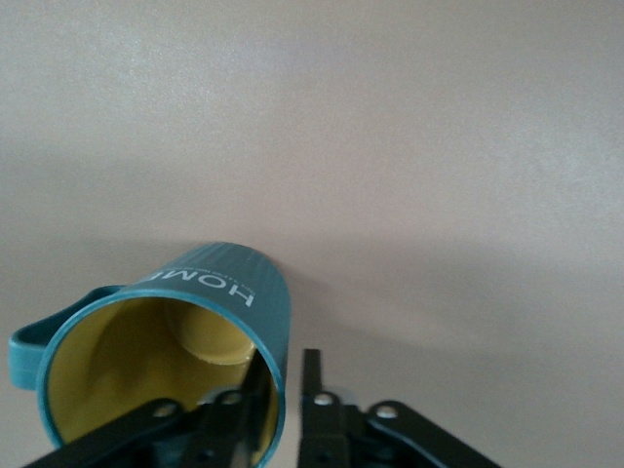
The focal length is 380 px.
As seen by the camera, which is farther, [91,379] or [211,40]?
[211,40]

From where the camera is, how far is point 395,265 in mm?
216

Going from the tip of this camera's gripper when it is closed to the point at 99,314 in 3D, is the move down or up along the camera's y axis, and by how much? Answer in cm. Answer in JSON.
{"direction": "up", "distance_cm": 3.0}

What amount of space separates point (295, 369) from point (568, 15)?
0.24m

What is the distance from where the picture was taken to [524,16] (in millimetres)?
192

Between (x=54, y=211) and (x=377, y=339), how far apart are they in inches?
7.87

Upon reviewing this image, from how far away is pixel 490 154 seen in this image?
205 mm

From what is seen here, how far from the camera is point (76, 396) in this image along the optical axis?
0.14m

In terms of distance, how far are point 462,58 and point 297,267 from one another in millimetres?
143

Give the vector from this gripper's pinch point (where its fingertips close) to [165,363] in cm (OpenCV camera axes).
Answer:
(-6.9, 0.8, 3.6)

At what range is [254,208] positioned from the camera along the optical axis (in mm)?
210

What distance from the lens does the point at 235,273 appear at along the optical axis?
6.35 inches

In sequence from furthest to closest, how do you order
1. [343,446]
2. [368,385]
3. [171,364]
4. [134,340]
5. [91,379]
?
[368,385]
[171,364]
[134,340]
[91,379]
[343,446]

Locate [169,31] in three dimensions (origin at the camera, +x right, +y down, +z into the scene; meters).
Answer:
(-0.075, -0.106, 0.194)

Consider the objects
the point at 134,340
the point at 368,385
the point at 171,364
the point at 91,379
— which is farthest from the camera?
the point at 368,385

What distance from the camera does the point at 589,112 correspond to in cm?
20.1

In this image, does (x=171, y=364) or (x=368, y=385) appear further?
(x=368, y=385)

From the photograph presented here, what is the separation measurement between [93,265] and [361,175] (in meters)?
0.16

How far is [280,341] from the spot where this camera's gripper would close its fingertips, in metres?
0.03

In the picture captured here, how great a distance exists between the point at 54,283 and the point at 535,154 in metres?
0.28

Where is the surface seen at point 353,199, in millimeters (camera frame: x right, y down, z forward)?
(22, -20, 210)

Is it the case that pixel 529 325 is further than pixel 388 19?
Yes

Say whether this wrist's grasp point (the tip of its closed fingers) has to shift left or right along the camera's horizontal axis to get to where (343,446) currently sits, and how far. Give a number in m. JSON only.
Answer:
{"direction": "right", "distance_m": 0.018}

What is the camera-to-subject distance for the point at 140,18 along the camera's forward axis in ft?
0.63

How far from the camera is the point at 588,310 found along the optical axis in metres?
0.22

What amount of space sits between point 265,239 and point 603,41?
20.6 cm

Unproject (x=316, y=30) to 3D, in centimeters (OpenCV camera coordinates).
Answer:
(0.1, -10.6, 19.4)
